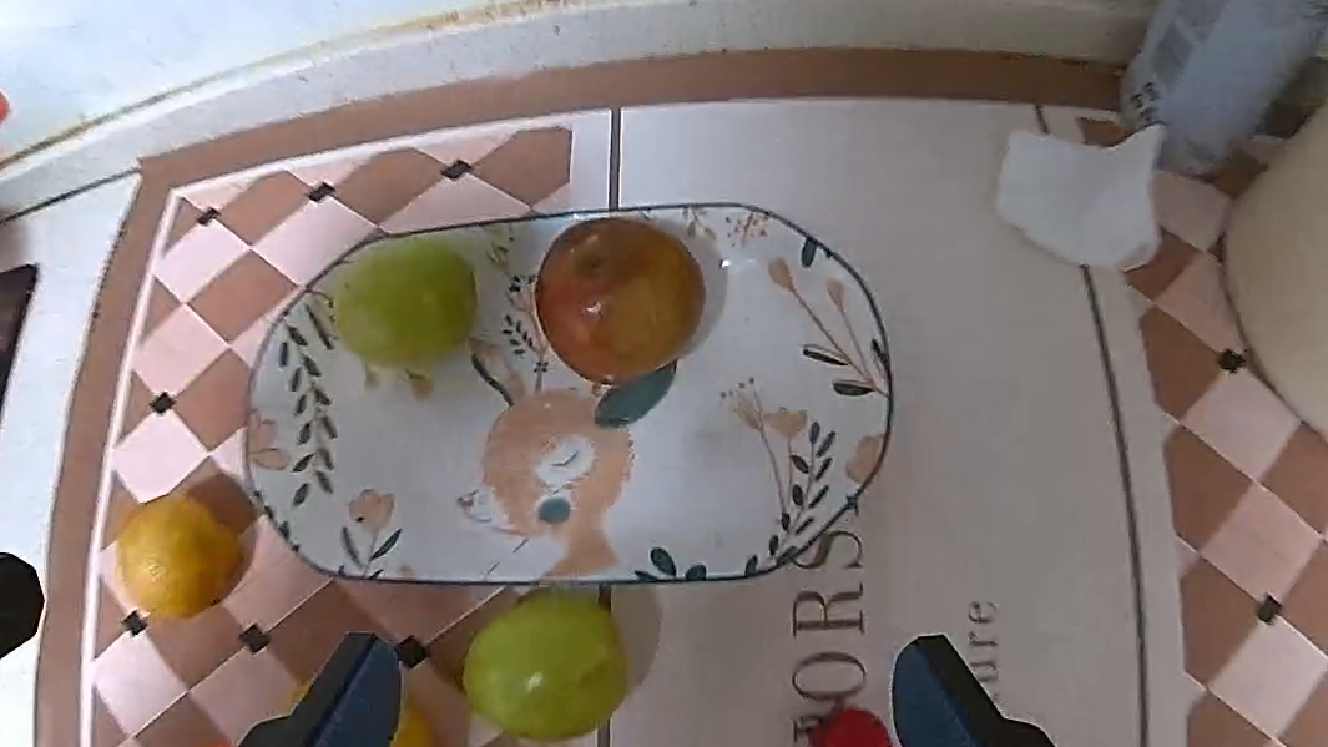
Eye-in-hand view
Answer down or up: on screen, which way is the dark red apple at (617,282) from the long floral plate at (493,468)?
up
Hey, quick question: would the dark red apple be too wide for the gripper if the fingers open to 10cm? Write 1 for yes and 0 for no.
0
